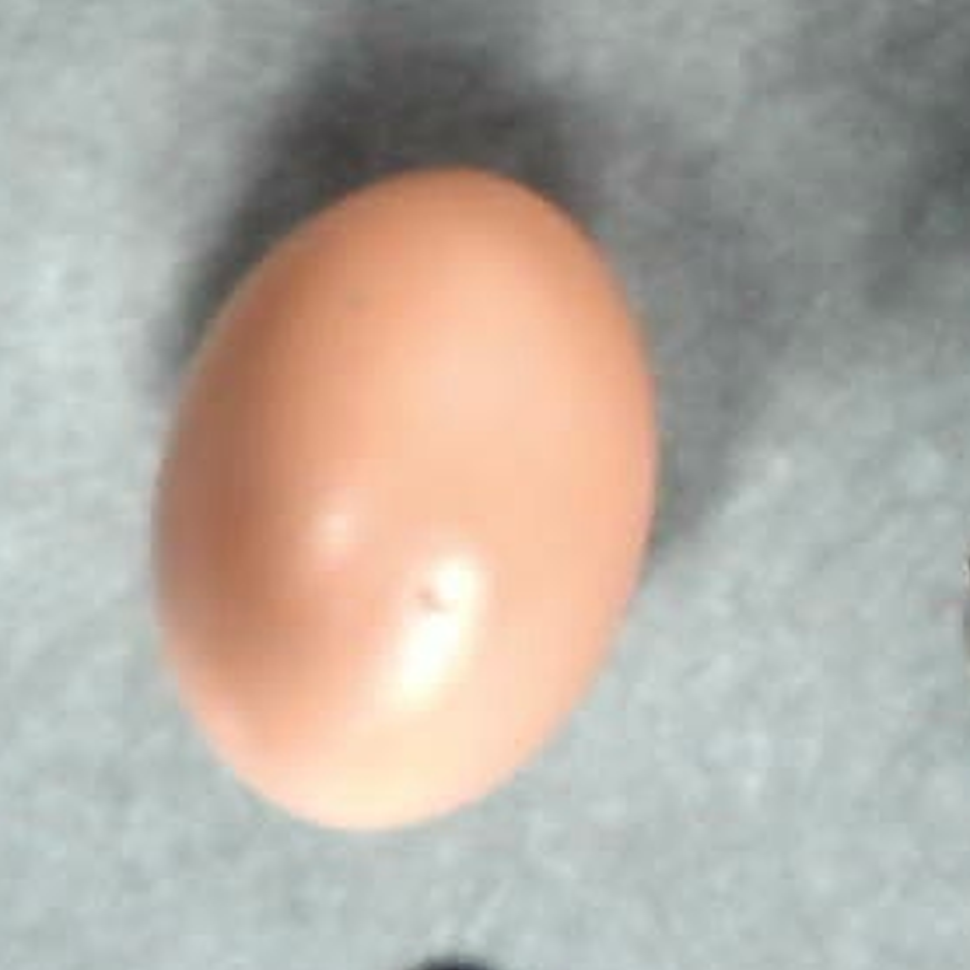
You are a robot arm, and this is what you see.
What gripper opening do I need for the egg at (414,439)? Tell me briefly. 4.3 centimetres
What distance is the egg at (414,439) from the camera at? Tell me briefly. The depth is 12.7 centimetres.
